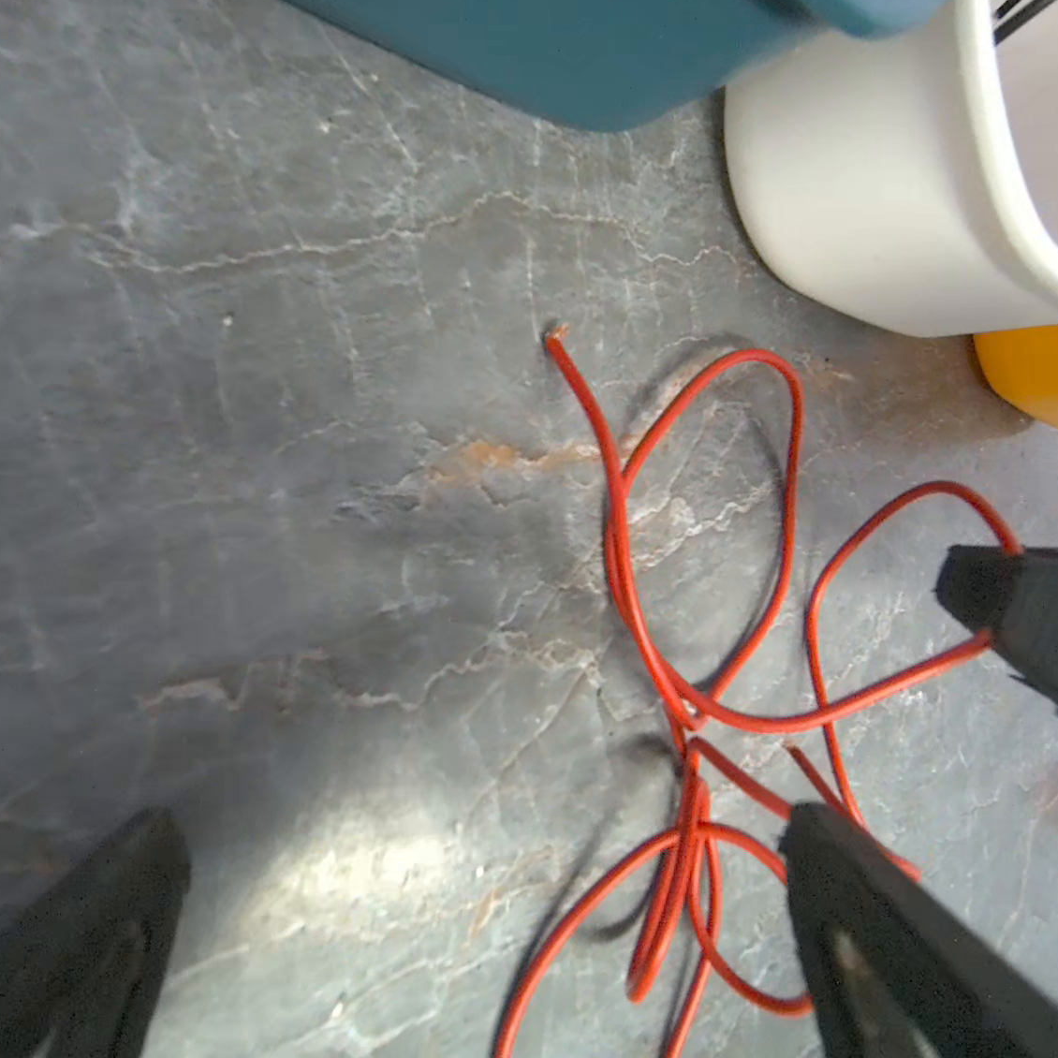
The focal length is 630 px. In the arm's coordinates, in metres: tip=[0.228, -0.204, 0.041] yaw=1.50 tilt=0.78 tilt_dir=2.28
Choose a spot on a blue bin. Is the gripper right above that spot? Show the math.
Blue bin: at (592, 30)
Where the gripper would land: (372, 785)
Gap right in the picture ≈ 0.019 m
Gap up in the picture ≈ 0.122 m
Picture right, in the arm's axes = (cos(yaw), sin(yaw)) = (cos(1.50), sin(1.50)) = (0.071, 0.997)
Picture up, in the arm's axes = (-sin(yaw), cos(yaw)) = (-0.997, 0.071)
Move = gap right · picture right + gap up · picture up = 0.019 · (0.071, 0.997) + 0.122 · (-0.997, 0.071) = (-0.120, 0.028) m
Goal = tip + move = (0.228, -0.204) + (-0.120, 0.028) = (0.108, -0.176) m
Length of the move = √((-0.120)² + 0.028²) = 0.123 m
Lined up (within 0.02 m)? 0.123 ≥ 0.02, so no
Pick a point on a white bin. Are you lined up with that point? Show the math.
White bin: at (954, 178)
Where the gripper would land: (372, 785)
Gap right in the picture ≈ 0.102 m
Gap up in the picture ≈ 0.114 m
Picture right, in the arm's axes = (cos(yaw), sin(yaw)) = (cos(1.50), sin(1.50)) = (0.071, 0.997)
Picture up, in the arm's axes = (-sin(yaw), cos(yaw)) = (-0.997, 0.071)
Move = gap right · picture right + gap up · picture up = 0.102 · (0.071, 0.997) + 0.114 · (-0.997, 0.071) = (-0.106, 0.110) m
Goal = tip + move = (0.228, -0.204) + (-0.106, 0.110) = (0.122, -0.094) m
Length of the move = √((-0.106)² + 0.110²) = 0.153 m
Lined up (within 0.02 m)? 0.153 ≥ 0.02, so no
